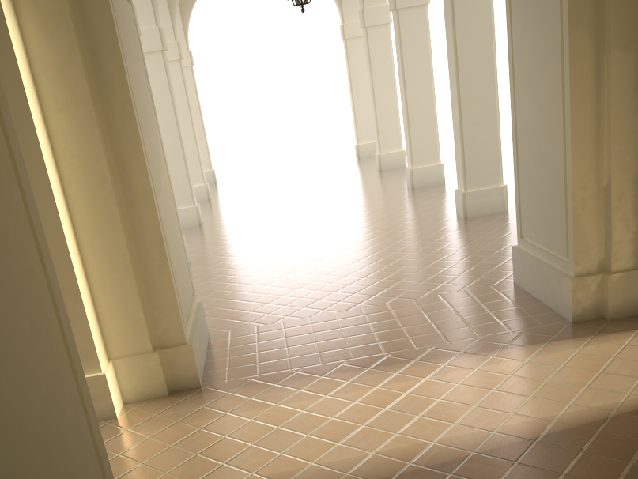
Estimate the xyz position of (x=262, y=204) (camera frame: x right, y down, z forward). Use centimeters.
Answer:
(-135, -82, 1664)

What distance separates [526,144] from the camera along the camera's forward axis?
7.21 meters

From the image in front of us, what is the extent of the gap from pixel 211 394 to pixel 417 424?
201cm

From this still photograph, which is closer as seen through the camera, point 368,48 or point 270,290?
point 270,290

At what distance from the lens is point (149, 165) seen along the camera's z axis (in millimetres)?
6047

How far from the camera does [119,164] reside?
5.87 metres

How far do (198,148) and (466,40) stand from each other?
9.23 meters

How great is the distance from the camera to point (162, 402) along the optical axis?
19.8 feet

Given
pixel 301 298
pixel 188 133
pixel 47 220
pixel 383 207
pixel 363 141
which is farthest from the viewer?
pixel 363 141

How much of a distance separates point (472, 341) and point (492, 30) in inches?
250

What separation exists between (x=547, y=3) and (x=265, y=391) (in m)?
4.13

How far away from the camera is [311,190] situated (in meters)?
17.5

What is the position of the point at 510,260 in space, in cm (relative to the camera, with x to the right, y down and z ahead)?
(239, 27, 885)

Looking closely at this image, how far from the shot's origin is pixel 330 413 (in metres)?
5.36

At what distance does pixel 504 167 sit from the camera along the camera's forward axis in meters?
16.3

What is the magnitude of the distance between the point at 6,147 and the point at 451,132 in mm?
24691

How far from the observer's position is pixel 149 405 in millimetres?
6011

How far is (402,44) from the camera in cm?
1482

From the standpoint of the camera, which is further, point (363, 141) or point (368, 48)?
point (363, 141)

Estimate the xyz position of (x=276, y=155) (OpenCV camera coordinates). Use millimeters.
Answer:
(-1754, -3377, 28907)

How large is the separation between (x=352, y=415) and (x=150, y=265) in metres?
2.22

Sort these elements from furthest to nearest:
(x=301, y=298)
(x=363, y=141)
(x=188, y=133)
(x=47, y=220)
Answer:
(x=363, y=141)
(x=188, y=133)
(x=301, y=298)
(x=47, y=220)

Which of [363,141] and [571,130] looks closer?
[571,130]
